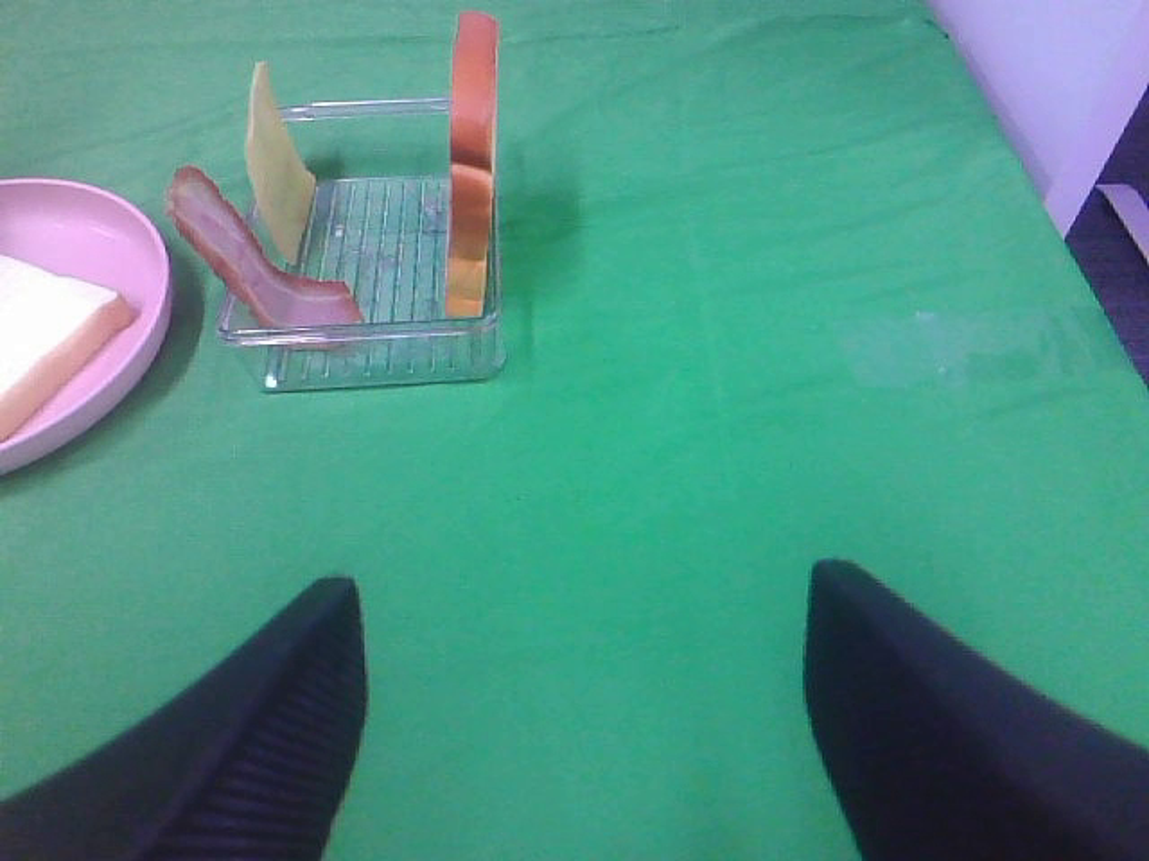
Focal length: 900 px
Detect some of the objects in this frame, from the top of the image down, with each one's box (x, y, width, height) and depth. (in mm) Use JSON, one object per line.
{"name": "bread slice", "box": [445, 13, 54, 304], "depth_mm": 400}
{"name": "wire dish rack", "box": [217, 99, 287, 292], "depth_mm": 529}
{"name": "pink plate", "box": [0, 178, 171, 296], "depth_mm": 519}
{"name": "bread slice", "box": [0, 255, 135, 186], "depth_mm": 450}

